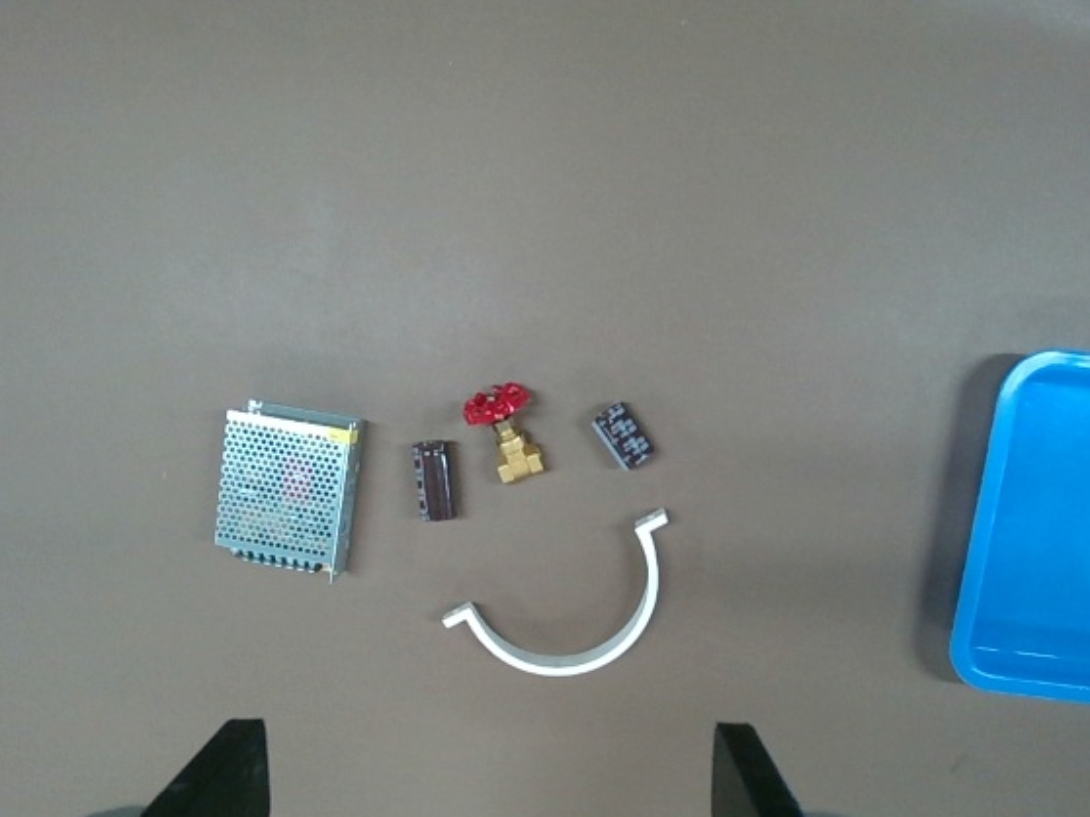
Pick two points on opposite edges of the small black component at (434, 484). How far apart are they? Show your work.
Real span ≈ 6.2 cm
Edges: (429, 440), (438, 518)
Span in pixels = √((438 - 429)² + (518 - 440)²) = 79 px
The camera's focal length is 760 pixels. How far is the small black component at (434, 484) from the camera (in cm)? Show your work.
Depth = focal length · real span / span in pixels = 760 · 6.2 / 79 = 59.6 cm
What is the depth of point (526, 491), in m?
0.62
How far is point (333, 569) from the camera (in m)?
0.61
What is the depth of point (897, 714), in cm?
62.5
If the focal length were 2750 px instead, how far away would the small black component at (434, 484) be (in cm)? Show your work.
Depth = focal length · real span / span in pixels = 2750 · 6.2 / 79 = 215.8 cm
